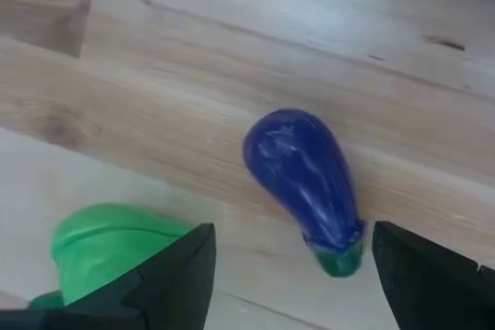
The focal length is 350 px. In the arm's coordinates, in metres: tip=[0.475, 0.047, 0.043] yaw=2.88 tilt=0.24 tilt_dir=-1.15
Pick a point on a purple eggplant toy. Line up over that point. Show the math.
Purple eggplant toy: at (295, 162)
Where the gripper would land: (299, 213)
Error right in the picture ~ -0.001 m
Error up in the picture ~ 0.019 m
Picture right, in the arm's axes = (cos(yaw), sin(yaw)) = (cos(2.88), sin(2.88)) = (-0.966, 0.259)
Picture up, in the arm's axes = (-sin(yaw), cos(yaw)) = (-0.259, -0.966)
Move = error right * picture right + error up * picture up = -0.001 * (-0.966, 0.259) + 0.019 * (-0.259, -0.966) = (-0.004, -0.019) m
Target = tip + move = (0.475, 0.047) + (-0.004, -0.019) = (0.471, 0.028) m
Distance to move = sqrt((-0.004)**2 + (-0.019)**2) = 0.019 m
Lined up to begin with (within 0.02 m)? 0.019 < 0.02, so yes
